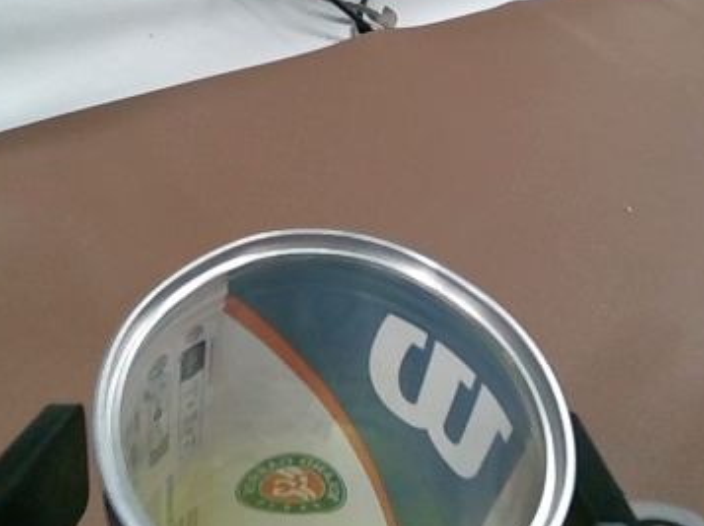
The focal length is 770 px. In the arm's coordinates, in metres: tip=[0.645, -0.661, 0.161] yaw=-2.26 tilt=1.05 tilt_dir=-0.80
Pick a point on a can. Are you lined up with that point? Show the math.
Can: at (334, 436)
Where the gripper would land if lowered straight down: (301, 506)
Gap right in the image: about 0.005 m
Gap up in the image: about 0.008 m
Image right, in the arm's axes = (cos(yaw), sin(yaw)) = (cos(-2.26), sin(-2.26)) = (-0.636, -0.772)
Image up, in the arm's axes = (-sin(yaw), cos(yaw)) = (0.772, -0.636)
Move = gap right * image right + gap up * image up = 0.005 * (-0.636, -0.772) + 0.008 * (0.772, -0.636) = (0.003, -0.009) m
New position = tip + move = (0.645, -0.661) + (0.003, -0.009) = (0.648, -0.670) m
Distance to move = sqrt(0.003^2 + (-0.009)^2) = 0.009 m
Lined up (within 0.02 m)? 0.009 < 0.02, so yes
